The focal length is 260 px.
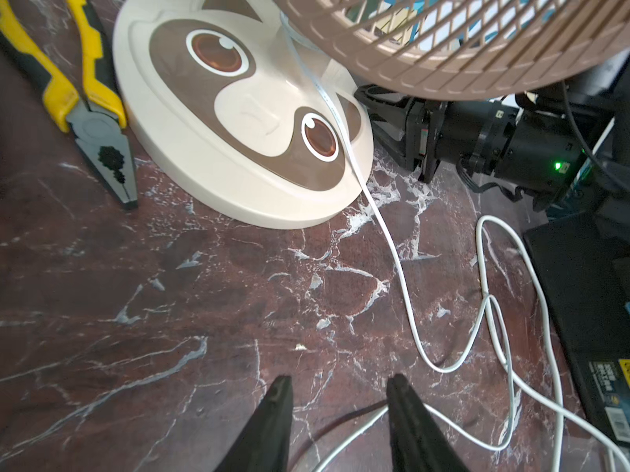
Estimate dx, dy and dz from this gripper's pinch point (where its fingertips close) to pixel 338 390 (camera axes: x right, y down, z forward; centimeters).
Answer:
(1.0, 6.2, 10.9)

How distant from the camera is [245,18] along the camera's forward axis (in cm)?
23.0

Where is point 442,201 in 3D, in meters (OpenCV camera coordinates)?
(0.179, -0.045, 0.353)

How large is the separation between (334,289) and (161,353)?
12.6cm

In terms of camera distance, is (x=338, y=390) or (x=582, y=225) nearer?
(x=338, y=390)

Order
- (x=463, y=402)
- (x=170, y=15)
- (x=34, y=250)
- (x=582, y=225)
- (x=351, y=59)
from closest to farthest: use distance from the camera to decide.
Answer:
(x=351, y=59) < (x=34, y=250) < (x=170, y=15) < (x=463, y=402) < (x=582, y=225)

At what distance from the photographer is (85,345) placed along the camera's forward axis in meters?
0.147

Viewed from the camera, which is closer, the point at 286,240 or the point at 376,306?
the point at 286,240

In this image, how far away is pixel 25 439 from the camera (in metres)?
0.129

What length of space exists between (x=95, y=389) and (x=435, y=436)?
0.534 ft

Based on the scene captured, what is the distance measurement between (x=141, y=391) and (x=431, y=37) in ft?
0.711

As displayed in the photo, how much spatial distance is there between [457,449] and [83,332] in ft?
1.015

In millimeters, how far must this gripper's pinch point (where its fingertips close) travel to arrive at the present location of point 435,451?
41

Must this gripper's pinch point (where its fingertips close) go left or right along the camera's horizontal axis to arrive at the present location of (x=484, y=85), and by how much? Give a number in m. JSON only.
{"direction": "right", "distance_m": 0.073}

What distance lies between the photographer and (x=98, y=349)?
149 millimetres

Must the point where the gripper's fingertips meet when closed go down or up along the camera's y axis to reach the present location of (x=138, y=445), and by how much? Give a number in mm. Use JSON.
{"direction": "down", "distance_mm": 51}

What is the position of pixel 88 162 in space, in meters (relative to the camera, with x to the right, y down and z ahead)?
(-0.127, -0.039, 0.162)

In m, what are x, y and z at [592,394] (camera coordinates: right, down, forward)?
(0.437, 0.234, 0.377)

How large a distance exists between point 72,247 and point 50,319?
3.5 cm

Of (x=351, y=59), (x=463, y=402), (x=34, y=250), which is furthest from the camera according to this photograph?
(x=463, y=402)

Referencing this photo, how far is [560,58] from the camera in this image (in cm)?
10.7

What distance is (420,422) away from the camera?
68 mm

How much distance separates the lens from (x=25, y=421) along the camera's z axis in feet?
0.430

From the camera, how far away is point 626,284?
0.333 m

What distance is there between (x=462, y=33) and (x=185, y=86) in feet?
0.553

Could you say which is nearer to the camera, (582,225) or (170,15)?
(170,15)

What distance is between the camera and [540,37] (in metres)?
0.104
